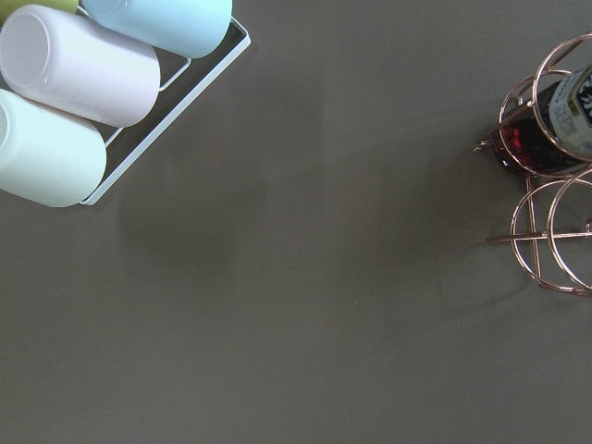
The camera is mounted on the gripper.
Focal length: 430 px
Query: Depth reading at pixel (6,47)? [centimetres] A rough figure will do.
Result: Approx. 27 cm
Query: Depth reading at pixel (362,161)? [centimetres] A rough figure will do.
Result: Approx. 40 cm
Query: Depth reading at pixel (573,109)? [centimetres] A rough figure will do.
Result: Approx. 26 cm
Query: Depth reading at pixel (179,351)? [centimetres] A rough figure will do.
Result: Approx. 41 cm
Query: Depth reading at pixel (197,384)? [centimetres] A rough figure will do.
Result: Approx. 40 cm
Query: Depth reading at pixel (7,47)? [centimetres] A rough figure will do.
Result: Approx. 27 cm
Query: Estimate the distance between the camera and pixel (252,184). [centimetres] A rough figure will do.
Result: Approx. 41 cm
